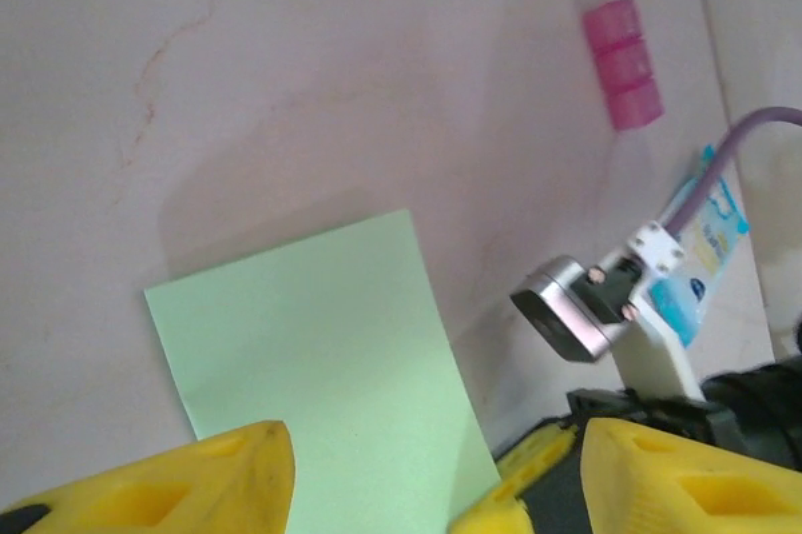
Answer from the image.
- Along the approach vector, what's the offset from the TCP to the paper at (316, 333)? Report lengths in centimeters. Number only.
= 9.7
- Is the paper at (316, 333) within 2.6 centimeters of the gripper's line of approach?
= no
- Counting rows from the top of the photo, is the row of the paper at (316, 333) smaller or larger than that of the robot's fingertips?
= smaller
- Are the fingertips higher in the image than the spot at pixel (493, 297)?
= no
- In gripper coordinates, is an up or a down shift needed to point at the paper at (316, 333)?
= down
